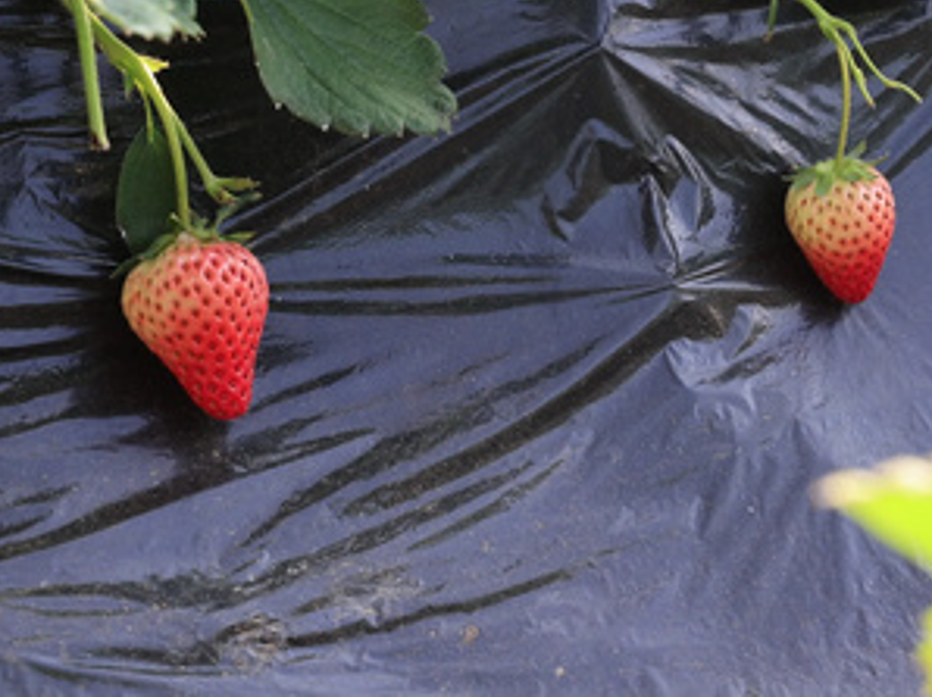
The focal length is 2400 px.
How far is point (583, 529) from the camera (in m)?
0.572
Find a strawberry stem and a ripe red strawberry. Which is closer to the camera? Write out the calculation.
Strawberry stem: pixel (824, 20), depth ≈ 64.7 cm
Ripe red strawberry: pixel (201, 317), depth ≈ 55.2 cm
Comparison: 55.2 < 64.7
Answer: ripe red strawberry
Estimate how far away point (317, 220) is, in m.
0.609
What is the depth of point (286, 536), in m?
0.556
